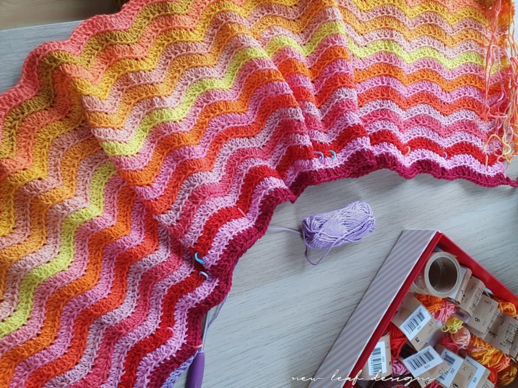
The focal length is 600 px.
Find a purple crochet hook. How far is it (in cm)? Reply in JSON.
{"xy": [198, 361], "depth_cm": 45.3}
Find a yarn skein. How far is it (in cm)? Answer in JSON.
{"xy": [335, 227], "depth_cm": 47.3}
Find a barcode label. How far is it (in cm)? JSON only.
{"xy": [422, 361], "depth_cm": 48.2}
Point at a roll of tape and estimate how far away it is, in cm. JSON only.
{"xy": [438, 275], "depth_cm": 48.9}
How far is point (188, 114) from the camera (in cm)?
45.0
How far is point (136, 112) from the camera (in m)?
0.44
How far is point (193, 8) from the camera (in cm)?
44.8
